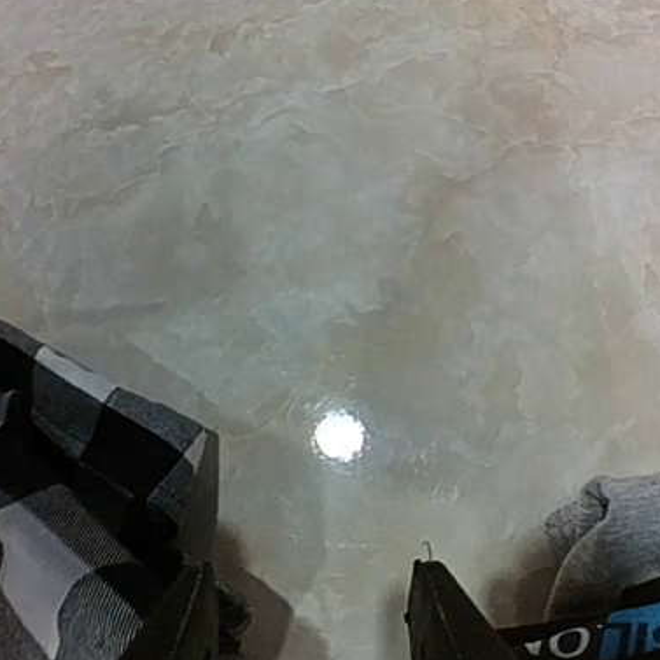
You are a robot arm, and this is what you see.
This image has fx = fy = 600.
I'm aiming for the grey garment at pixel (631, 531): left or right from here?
right
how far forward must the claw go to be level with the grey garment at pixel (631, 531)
It's 4.8 centimeters.
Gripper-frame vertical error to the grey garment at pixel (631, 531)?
Shift 4.9 centimeters down.
